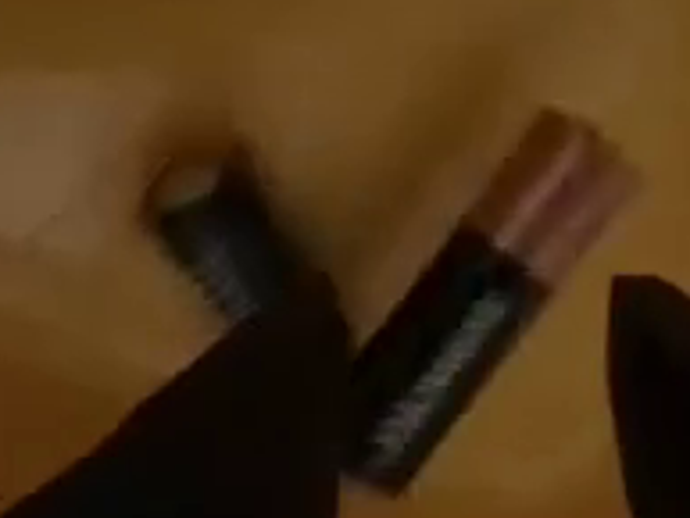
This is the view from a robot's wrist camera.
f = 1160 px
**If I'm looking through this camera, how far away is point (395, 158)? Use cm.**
Point (395, 158) sits 14.5 cm from the camera.

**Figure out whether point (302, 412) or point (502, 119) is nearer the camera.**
Between point (502, 119) and point (302, 412), the one that comes first in depth is point (302, 412).

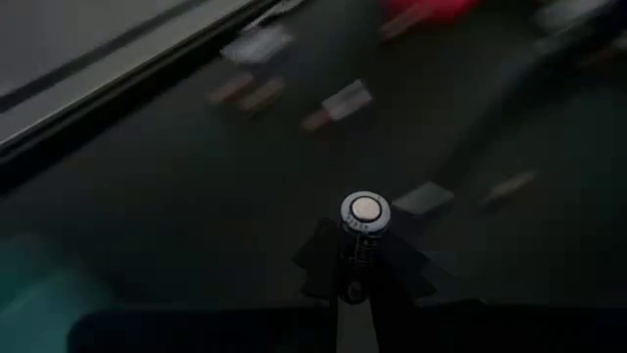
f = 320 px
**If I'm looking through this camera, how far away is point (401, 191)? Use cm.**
Point (401, 191) sits 32.9 cm from the camera.

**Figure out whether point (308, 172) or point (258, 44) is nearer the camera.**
Between point (258, 44) and point (308, 172), the one that comes first in depth is point (308, 172).

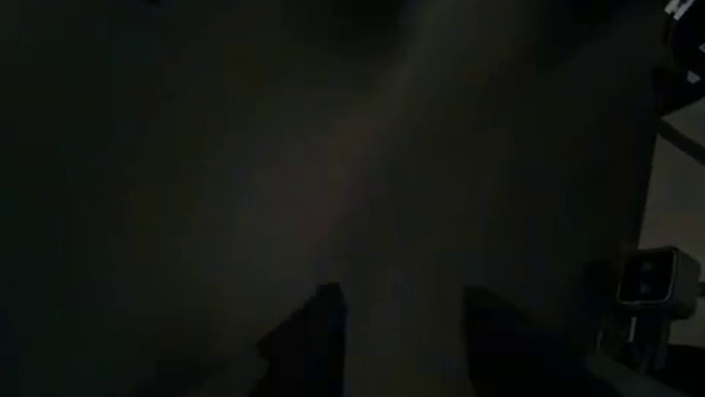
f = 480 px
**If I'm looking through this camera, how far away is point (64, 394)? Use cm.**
Point (64, 394) sits 24.1 cm from the camera.

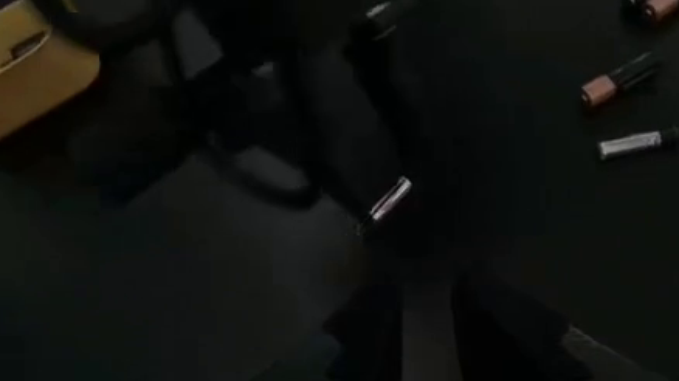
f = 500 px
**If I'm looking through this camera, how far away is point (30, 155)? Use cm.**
Point (30, 155) sits 42.0 cm from the camera.

